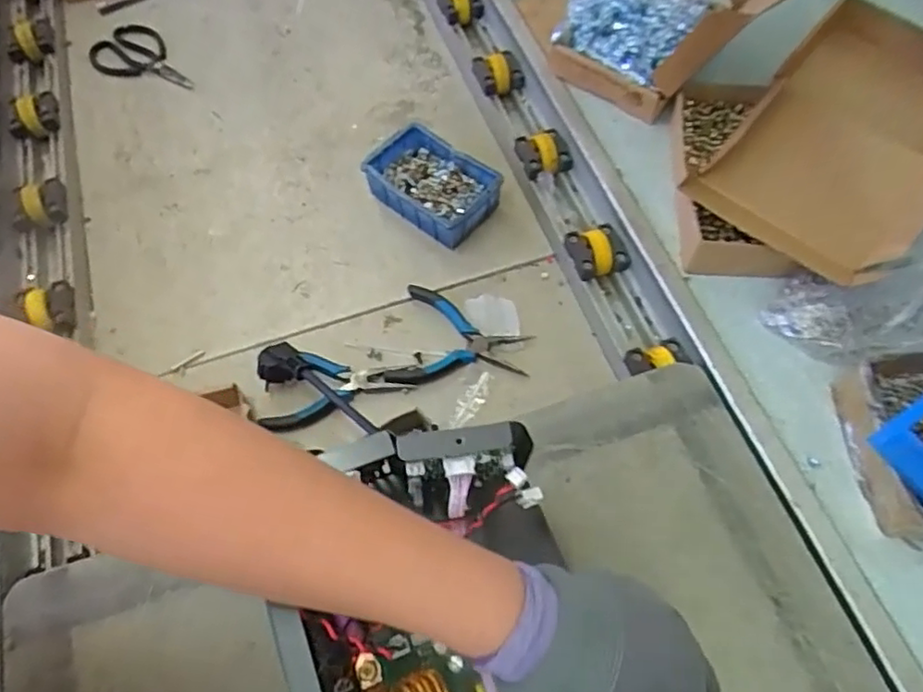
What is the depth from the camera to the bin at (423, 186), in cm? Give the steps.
Edge pixels: (379, 146), (486, 219)
Physical span across the view ~ 15.0 cm
Span in the image = sqrt((486 - 379)**2 + (219 - 146)**2) = 130 px
Focal length ~ 640 px
Depth = focal length * physical span / span in the image = 640 * 15.0 / 130 = 73.8 cm
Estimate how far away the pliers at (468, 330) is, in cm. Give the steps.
Edge pixels: (388, 375), (528, 375)
Physical span across the view ~ 14.6 cm
Span in the image = 528 - 388 = 140 px
Depth = focal length * physical span / span in the image = 640 * 14.6 / 140 = 66.7 cm
